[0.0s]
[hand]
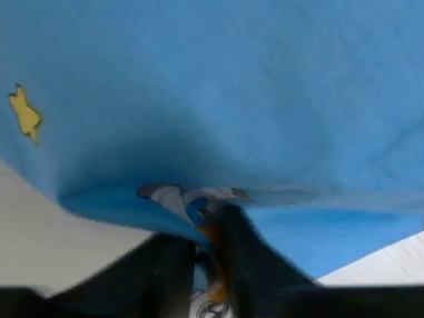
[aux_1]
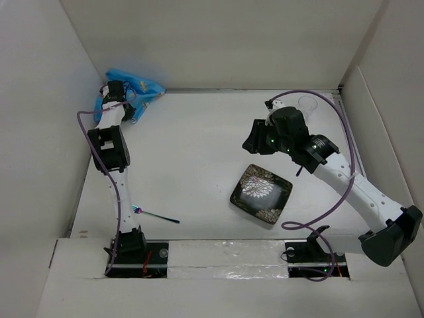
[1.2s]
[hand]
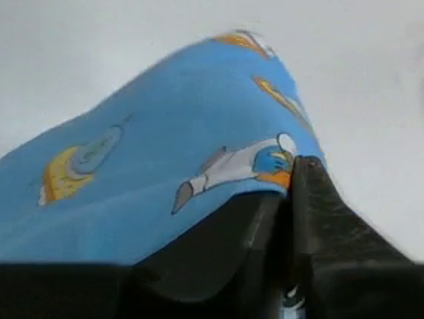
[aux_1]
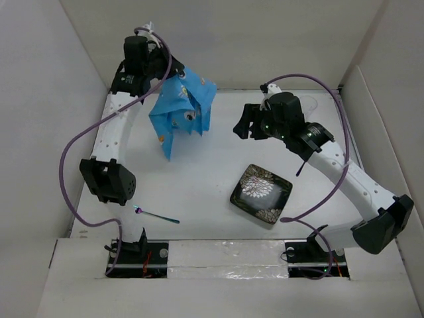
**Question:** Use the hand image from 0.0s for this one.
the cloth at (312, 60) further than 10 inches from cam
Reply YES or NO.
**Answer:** NO

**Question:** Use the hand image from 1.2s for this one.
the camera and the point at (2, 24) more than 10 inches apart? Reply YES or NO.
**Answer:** YES

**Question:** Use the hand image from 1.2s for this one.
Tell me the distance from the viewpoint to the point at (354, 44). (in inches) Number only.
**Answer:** 25.7

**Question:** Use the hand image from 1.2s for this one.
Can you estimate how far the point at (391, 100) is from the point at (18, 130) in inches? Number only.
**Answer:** 16.0

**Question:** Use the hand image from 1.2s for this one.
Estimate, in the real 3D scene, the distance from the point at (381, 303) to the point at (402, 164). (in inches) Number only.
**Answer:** 25.8

